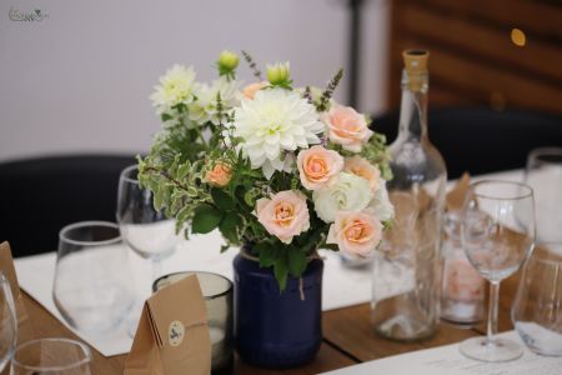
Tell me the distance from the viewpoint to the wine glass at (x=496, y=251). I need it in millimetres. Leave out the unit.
1631
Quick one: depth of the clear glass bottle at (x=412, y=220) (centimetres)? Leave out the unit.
171.9
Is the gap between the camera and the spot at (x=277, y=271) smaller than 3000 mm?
yes
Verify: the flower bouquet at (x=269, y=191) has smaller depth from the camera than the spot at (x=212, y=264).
yes
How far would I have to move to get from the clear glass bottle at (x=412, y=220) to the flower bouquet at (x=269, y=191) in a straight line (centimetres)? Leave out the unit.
27.0
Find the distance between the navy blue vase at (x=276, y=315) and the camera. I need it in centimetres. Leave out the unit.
158.5
